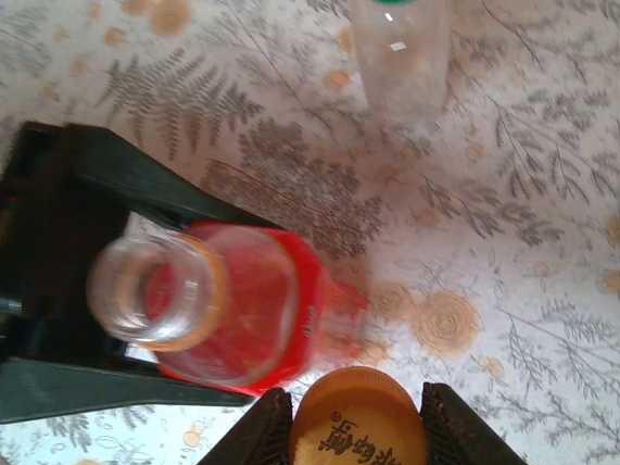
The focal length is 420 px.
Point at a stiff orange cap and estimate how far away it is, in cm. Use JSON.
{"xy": [357, 436], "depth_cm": 8.6}
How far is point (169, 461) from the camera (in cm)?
30.9
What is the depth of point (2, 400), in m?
0.13
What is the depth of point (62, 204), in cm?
14.7
